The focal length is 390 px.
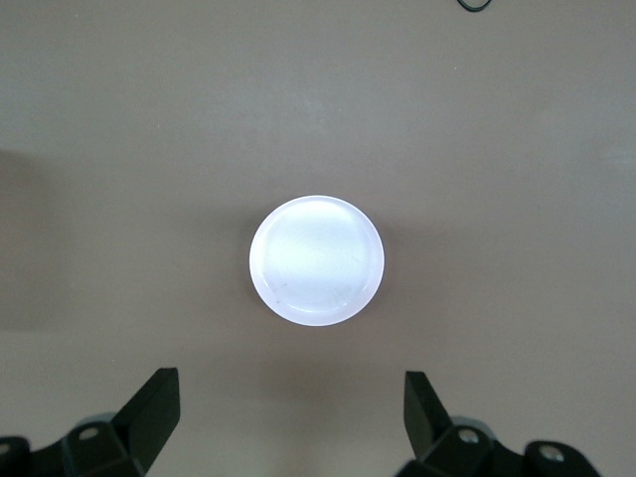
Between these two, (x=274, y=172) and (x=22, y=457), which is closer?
(x=22, y=457)

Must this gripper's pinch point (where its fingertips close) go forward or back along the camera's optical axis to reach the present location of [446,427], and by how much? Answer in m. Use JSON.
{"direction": "back", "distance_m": 0.051}

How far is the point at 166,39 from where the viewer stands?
490 millimetres

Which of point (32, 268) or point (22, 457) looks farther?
point (32, 268)

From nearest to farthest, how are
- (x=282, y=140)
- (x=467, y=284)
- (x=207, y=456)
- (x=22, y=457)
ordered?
1. (x=22, y=457)
2. (x=282, y=140)
3. (x=467, y=284)
4. (x=207, y=456)

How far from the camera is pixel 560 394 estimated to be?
23.51 inches

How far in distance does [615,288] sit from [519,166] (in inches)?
9.54

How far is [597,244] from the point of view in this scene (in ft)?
1.81

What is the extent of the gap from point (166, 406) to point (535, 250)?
0.56 m

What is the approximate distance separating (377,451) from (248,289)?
1.097 ft

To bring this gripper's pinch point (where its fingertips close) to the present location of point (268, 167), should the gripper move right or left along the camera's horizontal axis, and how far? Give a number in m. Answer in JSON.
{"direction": "left", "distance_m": 0.059}

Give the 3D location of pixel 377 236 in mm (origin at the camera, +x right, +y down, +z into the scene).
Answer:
(77, -6, 525)

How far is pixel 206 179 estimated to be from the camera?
525mm

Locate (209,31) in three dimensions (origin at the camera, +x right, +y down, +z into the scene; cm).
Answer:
(-14.3, -26.8, 49.0)

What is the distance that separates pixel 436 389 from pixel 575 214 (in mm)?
328

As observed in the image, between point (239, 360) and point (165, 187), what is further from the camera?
point (239, 360)

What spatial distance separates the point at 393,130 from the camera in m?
0.52

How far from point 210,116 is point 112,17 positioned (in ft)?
0.56

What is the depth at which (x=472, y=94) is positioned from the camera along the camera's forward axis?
51.0 cm

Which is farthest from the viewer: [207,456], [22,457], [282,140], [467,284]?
[207,456]

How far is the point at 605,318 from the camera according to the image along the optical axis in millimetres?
575

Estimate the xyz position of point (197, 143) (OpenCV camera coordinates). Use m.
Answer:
(-0.166, -0.130, 0.516)

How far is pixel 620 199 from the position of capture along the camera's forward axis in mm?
540

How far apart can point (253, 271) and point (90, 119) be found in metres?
0.30

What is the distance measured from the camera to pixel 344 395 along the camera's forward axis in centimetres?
59.2

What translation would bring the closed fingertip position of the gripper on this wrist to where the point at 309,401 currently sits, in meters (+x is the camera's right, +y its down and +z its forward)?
(-0.006, 0.191, 0.429)

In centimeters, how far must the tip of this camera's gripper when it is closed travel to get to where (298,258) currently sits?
38.2
